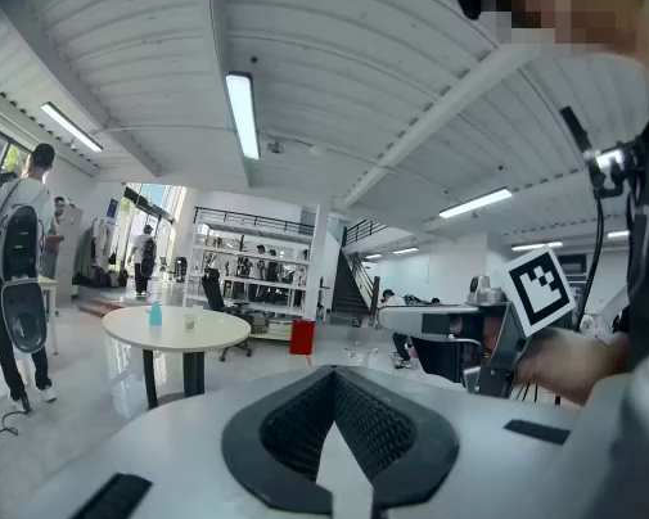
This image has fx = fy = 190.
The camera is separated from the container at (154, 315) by 0.917 metres.
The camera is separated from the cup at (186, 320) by 1.002 metres.
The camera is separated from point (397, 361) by 2.740 metres.
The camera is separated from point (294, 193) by 3.668 metres.
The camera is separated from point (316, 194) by 3.731 metres.
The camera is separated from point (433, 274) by 5.225 metres.
